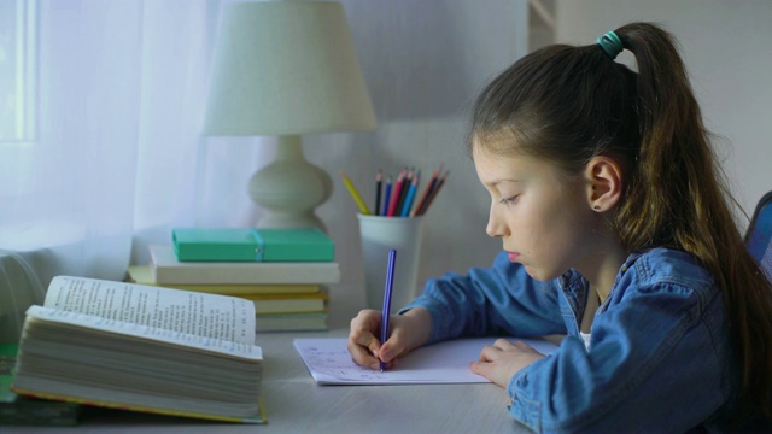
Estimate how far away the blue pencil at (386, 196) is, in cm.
241.7
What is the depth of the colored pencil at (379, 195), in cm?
242.4
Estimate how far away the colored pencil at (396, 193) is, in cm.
241.0
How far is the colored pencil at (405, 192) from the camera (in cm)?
241.2
